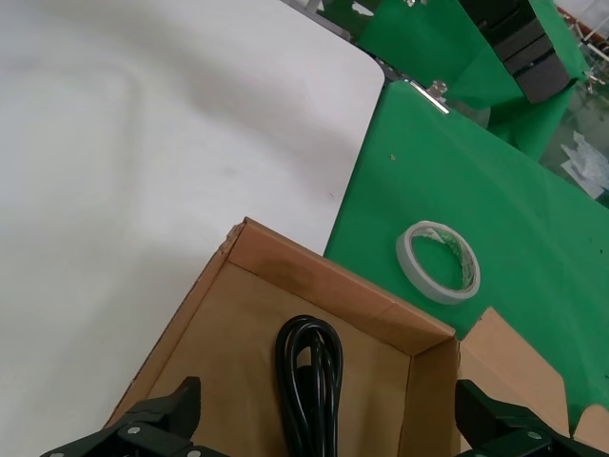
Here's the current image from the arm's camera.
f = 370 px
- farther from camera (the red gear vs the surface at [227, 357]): not in this picture
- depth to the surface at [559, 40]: 47 inches
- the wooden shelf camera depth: can't see any wooden shelf
